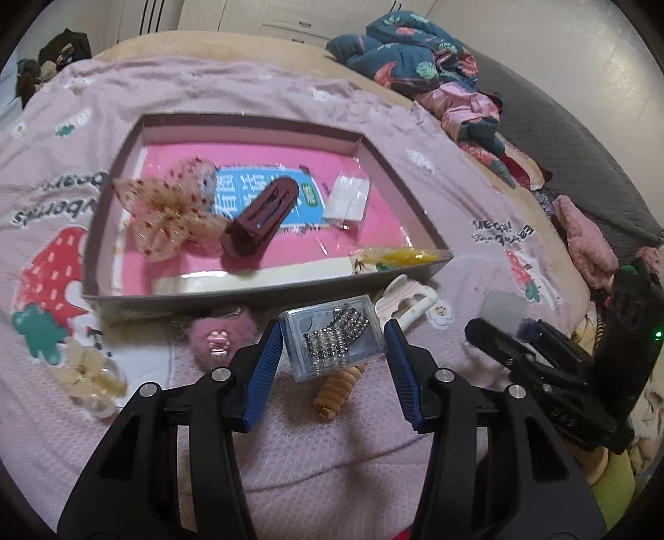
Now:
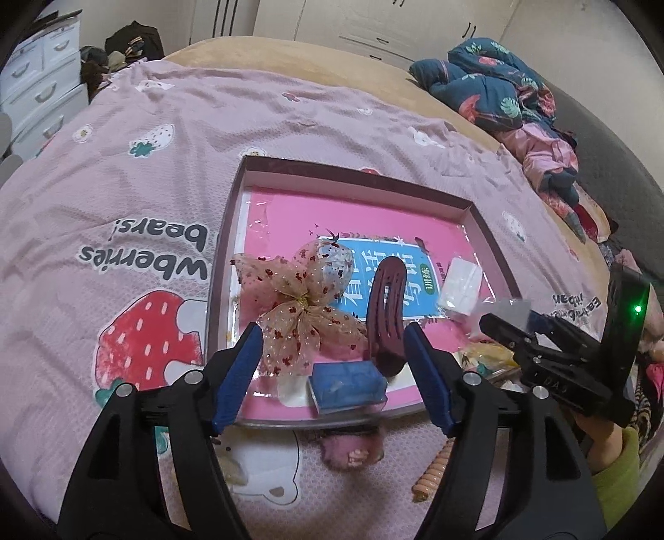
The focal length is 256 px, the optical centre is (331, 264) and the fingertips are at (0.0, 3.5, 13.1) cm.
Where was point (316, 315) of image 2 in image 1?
[182, 216]
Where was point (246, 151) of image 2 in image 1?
[144, 113]
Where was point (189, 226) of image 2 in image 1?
[94, 174]
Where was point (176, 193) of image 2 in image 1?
[88, 154]
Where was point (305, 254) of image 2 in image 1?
[174, 173]
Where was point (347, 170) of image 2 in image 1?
[230, 115]
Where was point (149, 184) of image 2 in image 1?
[68, 153]
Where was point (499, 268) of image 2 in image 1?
[397, 188]
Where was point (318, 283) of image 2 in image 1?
[186, 193]
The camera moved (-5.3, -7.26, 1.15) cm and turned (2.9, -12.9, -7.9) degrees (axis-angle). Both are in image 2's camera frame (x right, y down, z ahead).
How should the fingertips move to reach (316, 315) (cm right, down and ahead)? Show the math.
In image 1: (182, 216)
Lens distortion: too large to triangulate
Depth by eye ~ 16.8 cm
Right of the camera = (x - centre x) * depth / focal length = (316 - 331) * 16.8 / 256 = -1.0 cm
Down from the camera = (y - centre y) * depth / focal length = (315 - 264) * 16.8 / 256 = 3.3 cm
Offset = (right, down, depth) - fingertips = (-1.0, 3.3, 16.8) - (0.0, 3.5, 13.1) = (-1.0, -0.2, 3.7) cm
Is that point where the fingertips would close? no
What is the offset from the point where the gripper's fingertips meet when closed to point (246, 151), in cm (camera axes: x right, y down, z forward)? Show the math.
In image 1: (144, 113)
Lens distortion: too large to triangulate
Depth by eye ~ 27.6 cm
Right of the camera ~ -10.3 cm
Down from the camera ~ -13.7 cm
Offset = (right, down, depth) - fingertips = (-10.3, -13.7, 27.6) - (0.0, 3.5, 13.1) = (-10.3, -17.2, 14.5) cm
Is that point where the fingertips would close? no
